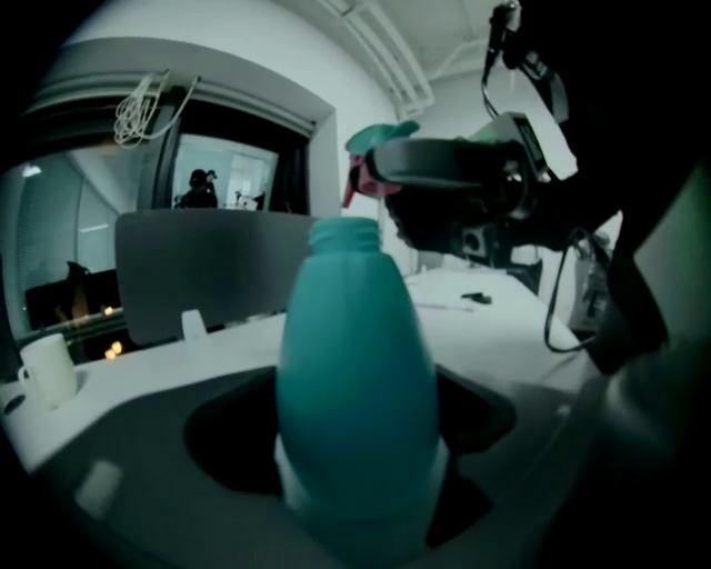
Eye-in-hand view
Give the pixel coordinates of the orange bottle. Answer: I can't answer that: there isn't an orange bottle in the photo.
